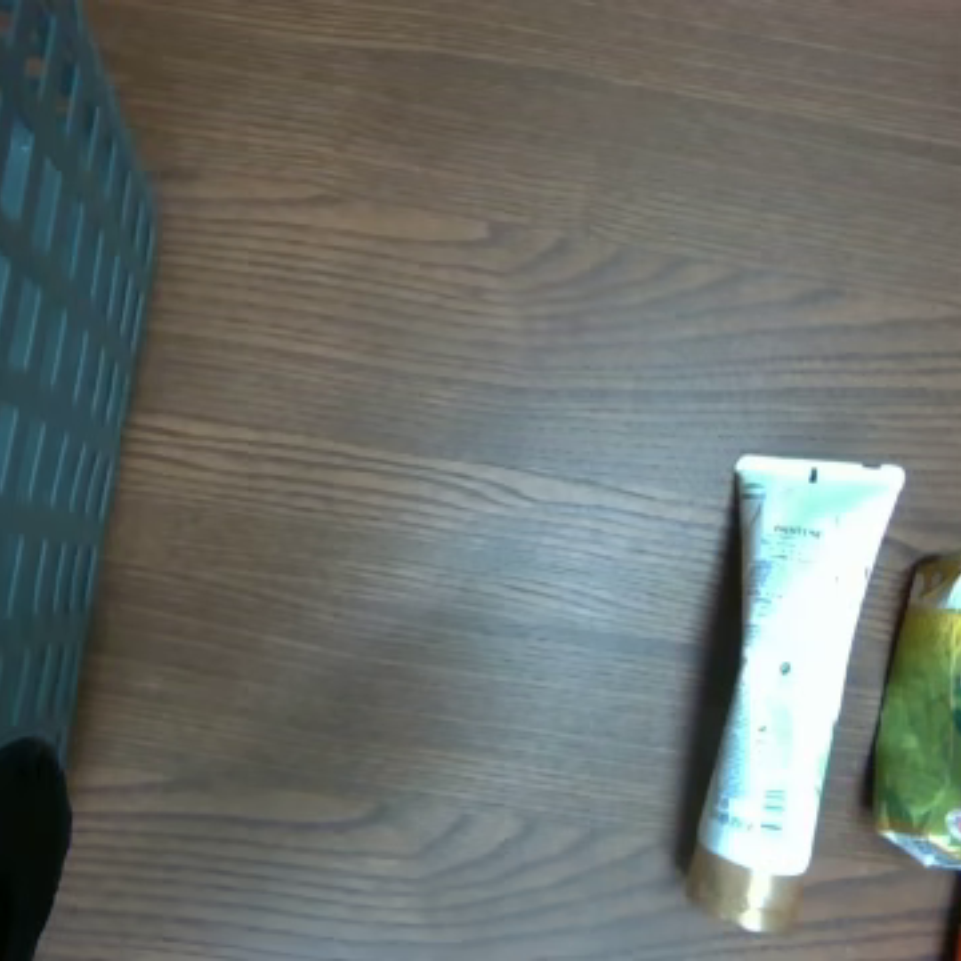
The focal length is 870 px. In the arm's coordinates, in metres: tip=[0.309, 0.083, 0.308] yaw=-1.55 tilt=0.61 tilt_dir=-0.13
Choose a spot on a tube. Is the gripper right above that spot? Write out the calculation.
Tube: at (815, 503)
Spot straight below the gripper: (432, 650)
Offset right in the image ≈ 0.171 m
Offset up in the image ≈ 0.069 m
Image right, in the arm's axes = (cos(yaw), sin(yaw)) = (cos(-1.55), sin(-1.55)) = (0.021, -1.000)
Image up, in the arm's axes = (-sin(yaw), cos(yaw)) = (1.000, 0.021)
Move = offset right × image right + offset up × image up = 0.171 × (0.021, -1.000) + 0.069 × (1.000, 0.021) = (0.073, -0.170) m
Target = tip + move = (0.309, 0.083) + (0.073, -0.170) = (0.382, -0.087) m
Length of the move = √(0.073² + (-0.170)²) = 0.185 m
Lined up (within 0.02 m)? 0.185 ≥ 0.02, so no
